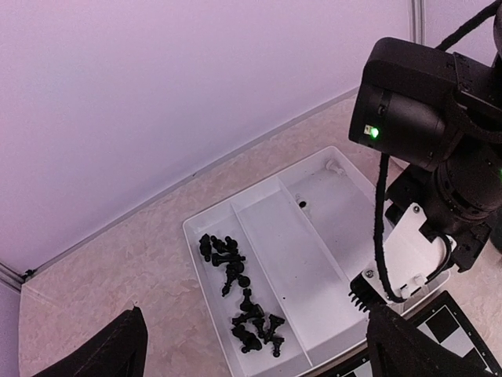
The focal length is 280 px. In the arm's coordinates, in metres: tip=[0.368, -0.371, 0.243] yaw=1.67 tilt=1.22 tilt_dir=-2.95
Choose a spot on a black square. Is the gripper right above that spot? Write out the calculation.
Black square: at (443, 323)
Spot straight below the gripper: (308, 371)
Gap right in the image ≈ 0.158 m
Gap up in the image ≈ 0.016 m
Image right, in the arm's axes = (cos(yaw), sin(yaw)) = (cos(1.67), sin(1.67)) = (-0.099, 0.995)
Image up, in the arm's axes = (-sin(yaw), cos(yaw)) = (-0.995, -0.099)
Move = gap right * image right + gap up * image up = 0.158 * (-0.099, 0.995) + 0.016 * (-0.995, -0.099) = (-0.032, 0.156) m
Goal = tip + move = (0.368, -0.371) + (-0.032, 0.156) = (0.336, -0.215) m
Length of the move = sqrt((-0.032)^2 + 0.156^2) = 0.159 m
Lined up (within 0.02 m)? 0.159 >= 0.02, so no
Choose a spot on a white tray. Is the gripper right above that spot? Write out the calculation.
White tray: at (306, 253)
Spot straight below the gripper: (308, 371)
Gap right in the image ≈ 0.014 m
Gap up in the image ≈ 0.152 m
Image right, in the arm's axes = (cos(yaw), sin(yaw)) = (cos(1.67), sin(1.67)) = (-0.099, 0.995)
Image up, in the arm's axes = (-sin(yaw), cos(yaw)) = (-0.995, -0.099)
Move = gap right * image right + gap up * image up = 0.014 * (-0.099, 0.995) + 0.152 * (-0.995, -0.099) = (-0.153, -0.001) m
Goal = tip + move = (0.368, -0.371) + (-0.153, -0.001) = (0.215, -0.372) m
Length of the move = sqrt((-0.153)^2 + (-0.001)^2) = 0.153 m
Lined up (within 0.02 m)? 0.153 >= 0.02, so no
